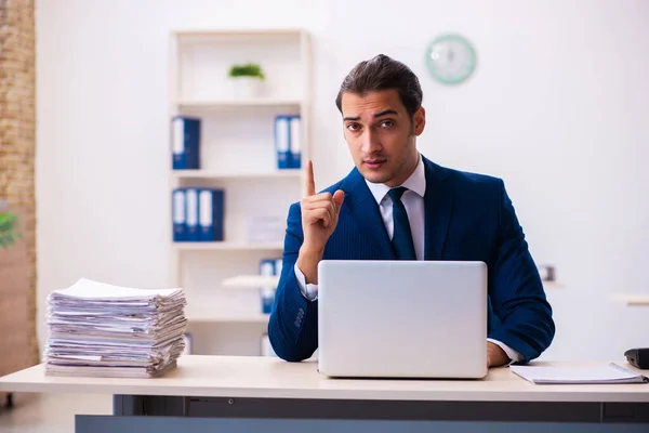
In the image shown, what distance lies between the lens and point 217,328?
546 centimetres

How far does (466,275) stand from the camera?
1.71 metres

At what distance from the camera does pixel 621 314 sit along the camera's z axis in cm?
531

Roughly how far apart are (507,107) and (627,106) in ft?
2.37

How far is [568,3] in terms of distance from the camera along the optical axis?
5.28 meters

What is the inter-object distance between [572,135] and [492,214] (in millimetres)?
3148

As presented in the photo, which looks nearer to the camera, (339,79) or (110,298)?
(110,298)

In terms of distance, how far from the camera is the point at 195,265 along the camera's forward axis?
18.0 ft

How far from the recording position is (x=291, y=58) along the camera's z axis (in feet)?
17.8

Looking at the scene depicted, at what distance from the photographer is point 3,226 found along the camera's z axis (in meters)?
4.65

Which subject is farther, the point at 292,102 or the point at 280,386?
the point at 292,102

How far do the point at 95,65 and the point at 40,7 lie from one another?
1.70ft

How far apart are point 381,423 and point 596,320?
391 centimetres

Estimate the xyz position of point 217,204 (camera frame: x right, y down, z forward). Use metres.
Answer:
(-0.65, -0.08, 5.27)

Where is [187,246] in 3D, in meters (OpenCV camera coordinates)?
(-0.82, 0.18, 5.18)

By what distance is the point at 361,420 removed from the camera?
68.5 inches

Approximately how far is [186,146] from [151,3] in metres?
0.98

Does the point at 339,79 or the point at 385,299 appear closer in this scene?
the point at 385,299

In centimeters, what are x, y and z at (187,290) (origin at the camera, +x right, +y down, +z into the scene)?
(-86, 47, 546)

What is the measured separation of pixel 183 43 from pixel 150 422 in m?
4.00

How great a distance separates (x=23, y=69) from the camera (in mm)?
5383
